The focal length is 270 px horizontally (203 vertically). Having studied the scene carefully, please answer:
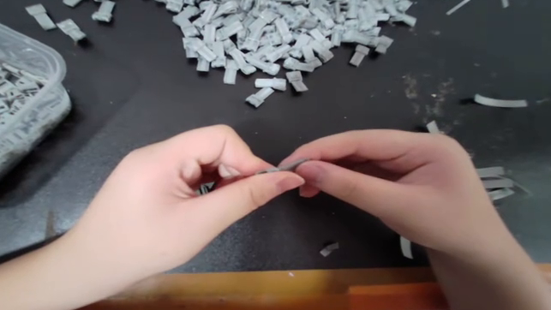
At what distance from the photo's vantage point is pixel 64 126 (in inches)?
7.66

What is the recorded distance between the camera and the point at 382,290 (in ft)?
0.734

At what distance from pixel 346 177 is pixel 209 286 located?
6.14 inches

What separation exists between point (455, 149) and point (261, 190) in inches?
3.76

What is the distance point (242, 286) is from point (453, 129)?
26.2 centimetres

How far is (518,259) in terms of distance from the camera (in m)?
0.156

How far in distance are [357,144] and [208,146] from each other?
2.82 inches

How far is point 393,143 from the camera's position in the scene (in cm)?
13.3

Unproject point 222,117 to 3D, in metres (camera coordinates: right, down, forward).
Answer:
(-0.045, -0.041, 0.220)

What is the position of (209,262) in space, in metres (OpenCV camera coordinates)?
(-0.051, 0.109, 0.200)

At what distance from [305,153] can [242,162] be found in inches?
1.30

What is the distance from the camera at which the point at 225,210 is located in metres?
0.113

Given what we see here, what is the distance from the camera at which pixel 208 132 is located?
4.68 inches

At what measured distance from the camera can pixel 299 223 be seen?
0.713 ft

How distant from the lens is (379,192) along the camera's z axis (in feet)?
0.409

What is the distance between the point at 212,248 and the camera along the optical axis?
0.662 ft

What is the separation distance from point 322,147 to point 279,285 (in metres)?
0.155

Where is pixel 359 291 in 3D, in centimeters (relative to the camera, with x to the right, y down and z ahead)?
(6.6, 14.4, 21.9)
